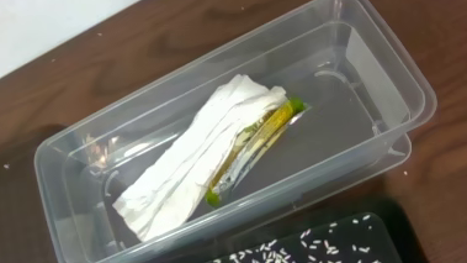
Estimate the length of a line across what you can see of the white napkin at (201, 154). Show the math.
Actual size ≈ 19.5 cm
Opposite edges: (133, 230), (263, 86)
Size in the image = sqrt((263 - 133)^2 + (230 - 86)^2) = 194 px
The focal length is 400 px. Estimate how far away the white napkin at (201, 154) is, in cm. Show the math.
Depth = focal length * actual size / size in the image = 400 * 19.5 / 194 = 40.2 cm
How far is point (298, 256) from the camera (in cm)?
37.4
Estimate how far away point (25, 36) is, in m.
0.503
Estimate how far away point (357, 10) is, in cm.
32.3
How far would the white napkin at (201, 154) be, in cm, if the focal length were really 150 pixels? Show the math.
Depth = focal length * actual size / size in the image = 150 * 19.5 / 194 = 15.1 cm
